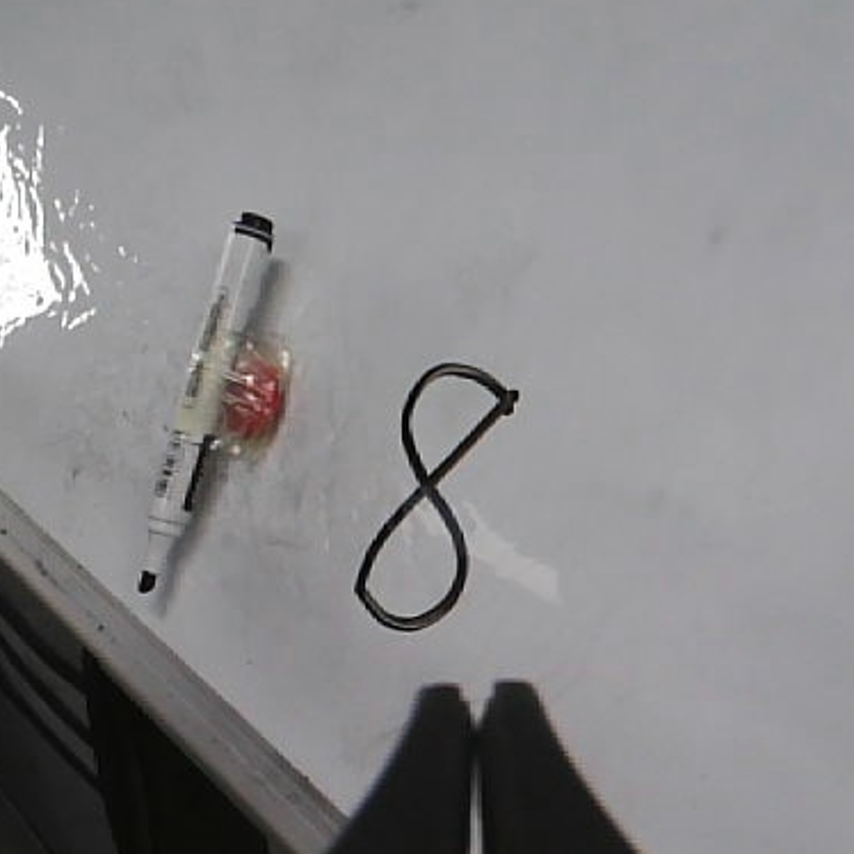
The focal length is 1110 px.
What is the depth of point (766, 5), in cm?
33.0
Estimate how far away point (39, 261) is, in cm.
49.6
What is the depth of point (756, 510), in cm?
29.5
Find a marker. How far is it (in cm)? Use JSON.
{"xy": [252, 236], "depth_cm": 39.7}
